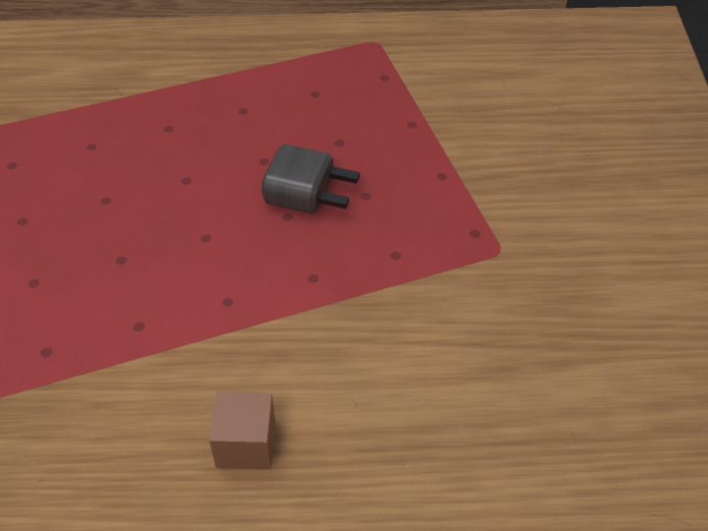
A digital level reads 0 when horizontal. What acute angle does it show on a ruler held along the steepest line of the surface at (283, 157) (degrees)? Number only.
0
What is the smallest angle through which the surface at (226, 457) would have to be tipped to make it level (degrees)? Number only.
90
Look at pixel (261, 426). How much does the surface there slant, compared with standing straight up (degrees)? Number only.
90
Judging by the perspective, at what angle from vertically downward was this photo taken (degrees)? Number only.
39
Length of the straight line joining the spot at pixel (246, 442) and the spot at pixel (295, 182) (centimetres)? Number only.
17.6
